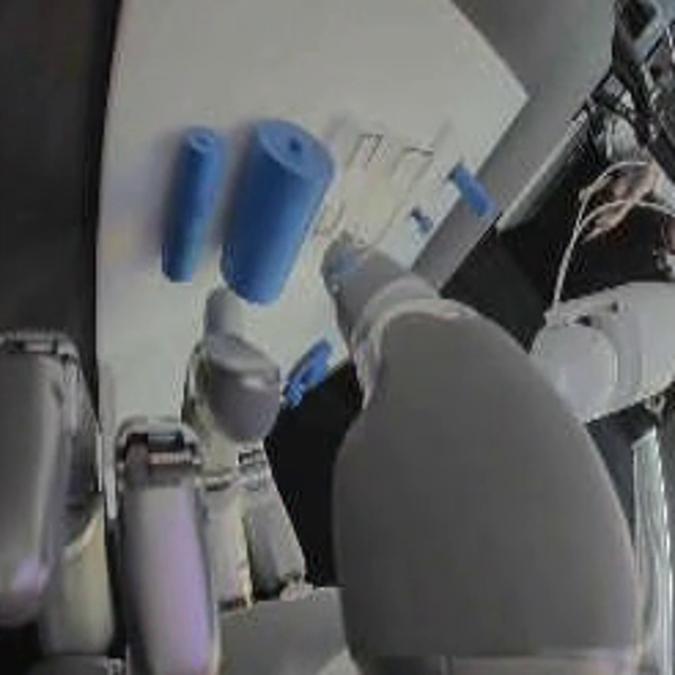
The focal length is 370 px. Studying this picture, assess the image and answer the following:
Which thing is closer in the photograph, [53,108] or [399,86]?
[53,108]

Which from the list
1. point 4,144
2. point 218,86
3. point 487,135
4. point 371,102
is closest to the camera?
point 4,144

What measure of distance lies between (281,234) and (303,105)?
0.048 m

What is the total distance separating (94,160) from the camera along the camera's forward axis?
3.85 inches

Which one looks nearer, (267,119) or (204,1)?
(204,1)

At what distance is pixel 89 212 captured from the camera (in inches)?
4.23

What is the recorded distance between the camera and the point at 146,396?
207 millimetres

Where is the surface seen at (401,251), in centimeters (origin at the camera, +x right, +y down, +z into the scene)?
(6.7, -7.3, 38.2)

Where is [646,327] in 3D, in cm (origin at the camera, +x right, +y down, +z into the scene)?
(34.0, -1.6, 32.8)

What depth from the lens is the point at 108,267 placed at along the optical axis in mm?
125

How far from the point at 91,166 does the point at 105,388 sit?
102 millimetres

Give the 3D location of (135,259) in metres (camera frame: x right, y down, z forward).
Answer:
(-0.080, -0.027, 0.134)

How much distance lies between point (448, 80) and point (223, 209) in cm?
15.9

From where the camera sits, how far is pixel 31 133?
2.97 inches

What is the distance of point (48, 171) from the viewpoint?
8.6 centimetres

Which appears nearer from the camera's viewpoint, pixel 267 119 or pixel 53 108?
pixel 53 108

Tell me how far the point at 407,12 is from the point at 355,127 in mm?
51

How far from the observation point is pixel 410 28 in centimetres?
15.6

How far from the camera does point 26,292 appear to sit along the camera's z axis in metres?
0.102

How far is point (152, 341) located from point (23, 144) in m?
0.113

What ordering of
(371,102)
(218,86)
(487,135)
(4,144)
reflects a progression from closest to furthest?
(4,144)
(218,86)
(371,102)
(487,135)

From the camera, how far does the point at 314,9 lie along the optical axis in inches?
4.57
